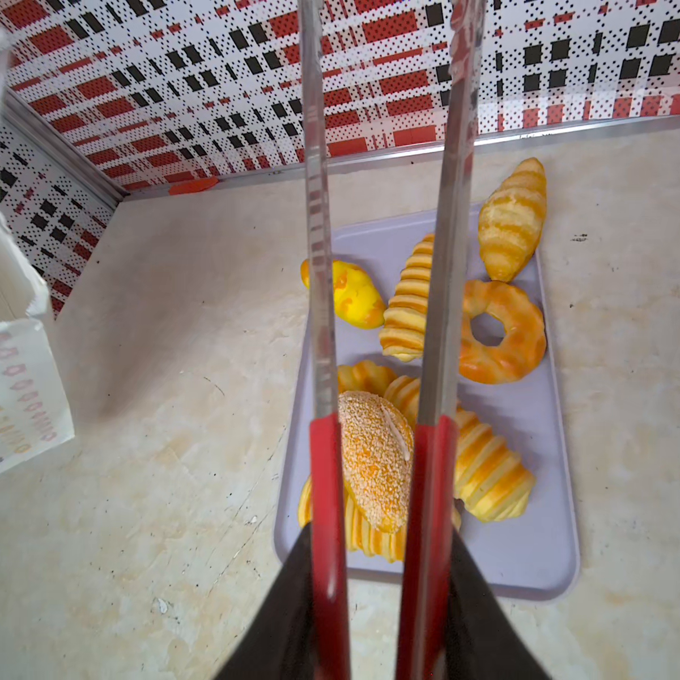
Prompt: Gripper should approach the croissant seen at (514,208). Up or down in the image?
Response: up

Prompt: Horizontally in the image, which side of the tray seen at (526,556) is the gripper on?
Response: left

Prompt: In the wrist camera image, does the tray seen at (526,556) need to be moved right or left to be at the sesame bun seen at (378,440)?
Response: left

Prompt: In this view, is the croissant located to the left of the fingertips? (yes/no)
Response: no

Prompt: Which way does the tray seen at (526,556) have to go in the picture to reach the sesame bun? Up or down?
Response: up

